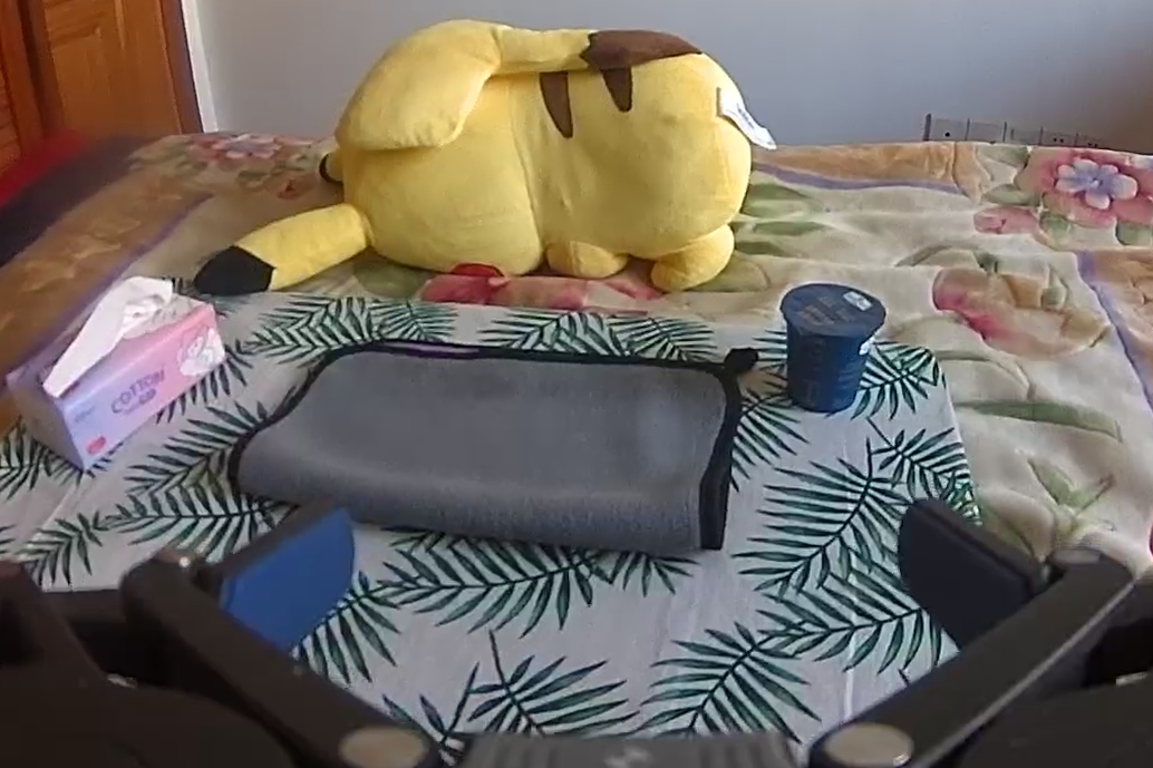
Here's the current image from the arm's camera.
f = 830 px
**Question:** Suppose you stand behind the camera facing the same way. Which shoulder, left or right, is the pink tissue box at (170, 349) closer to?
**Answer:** Left.

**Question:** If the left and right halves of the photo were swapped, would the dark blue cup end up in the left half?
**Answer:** Yes.

